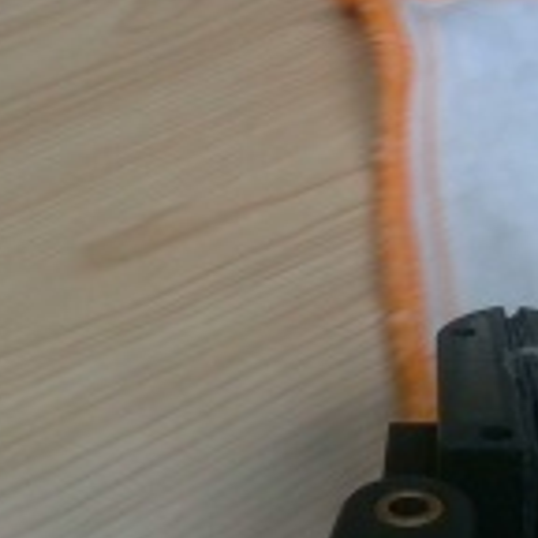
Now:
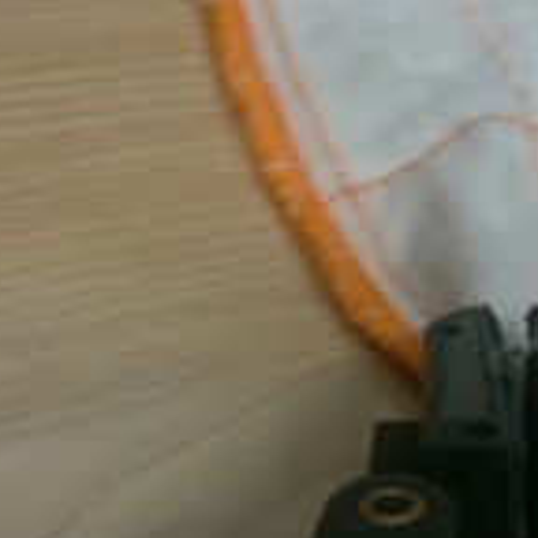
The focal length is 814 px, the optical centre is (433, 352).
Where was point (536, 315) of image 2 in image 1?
on the gripper
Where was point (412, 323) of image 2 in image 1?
out of view
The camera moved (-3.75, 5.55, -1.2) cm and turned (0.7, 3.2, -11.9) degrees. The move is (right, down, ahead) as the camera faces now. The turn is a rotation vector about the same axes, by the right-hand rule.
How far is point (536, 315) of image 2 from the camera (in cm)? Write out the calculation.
Match in image 1: it moves with the camera, so can't triangulate
Estimated depth ≈ 10.0 cm
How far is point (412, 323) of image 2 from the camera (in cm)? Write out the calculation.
Match in image 1: out of view, so can't triangulate
Estimated depth ≈ 11.7 cm
